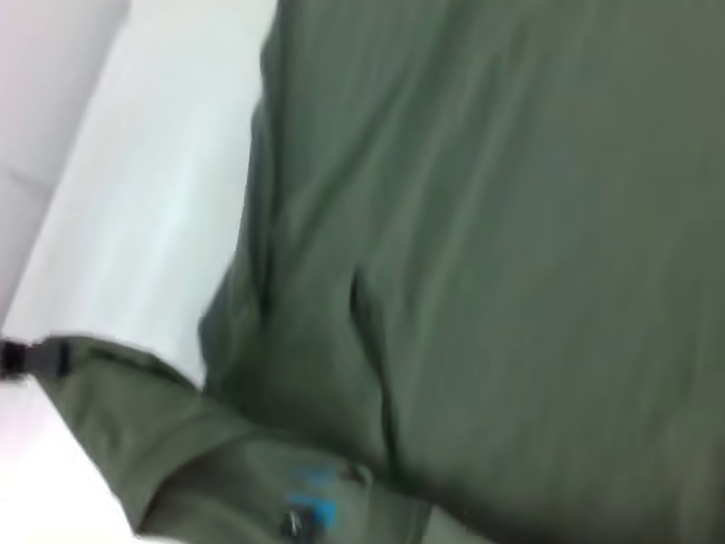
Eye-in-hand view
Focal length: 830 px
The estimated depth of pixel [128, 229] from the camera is 0.759m.
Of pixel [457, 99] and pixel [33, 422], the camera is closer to pixel [457, 99].
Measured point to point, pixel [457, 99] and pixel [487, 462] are 0.210m apart.
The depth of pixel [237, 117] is 0.679m.
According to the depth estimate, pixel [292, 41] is 0.654m from the camera.
